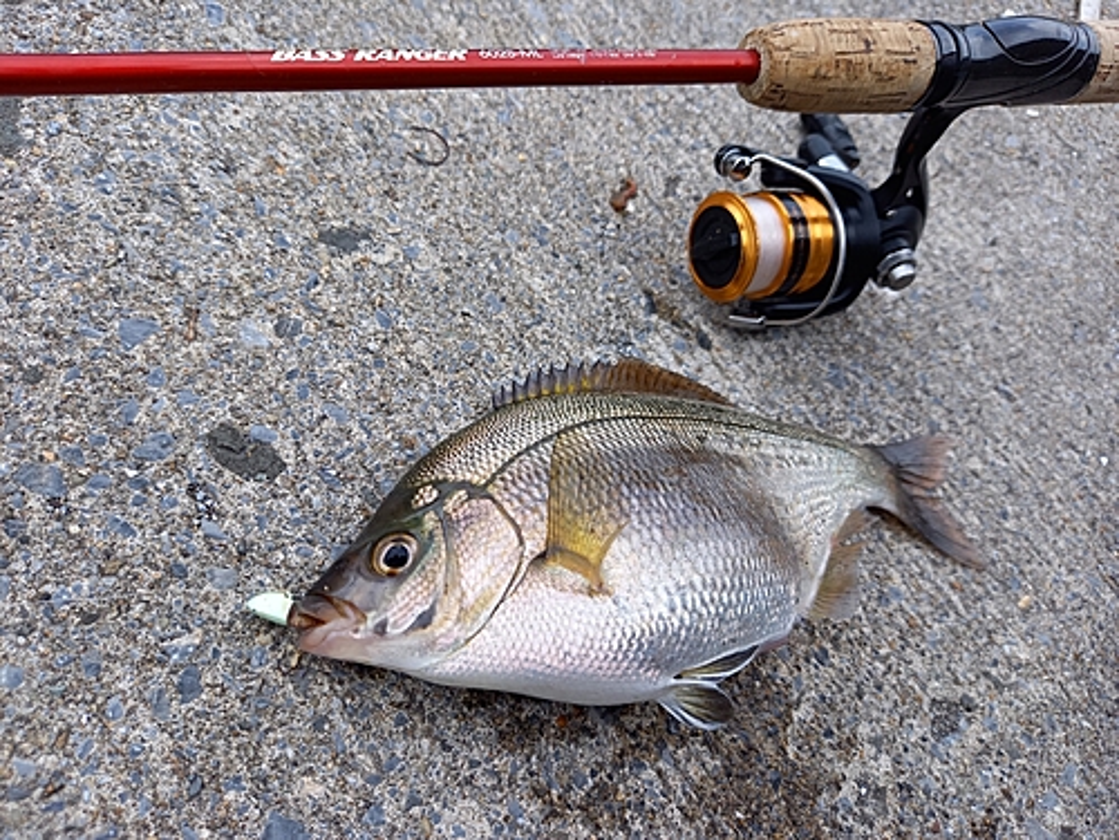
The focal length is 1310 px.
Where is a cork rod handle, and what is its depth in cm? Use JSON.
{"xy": [840, 66], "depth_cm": 43.5}
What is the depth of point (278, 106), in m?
0.49
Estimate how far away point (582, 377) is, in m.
0.41
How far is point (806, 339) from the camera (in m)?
0.53
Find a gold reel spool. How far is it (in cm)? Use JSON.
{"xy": [759, 245], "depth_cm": 47.2}
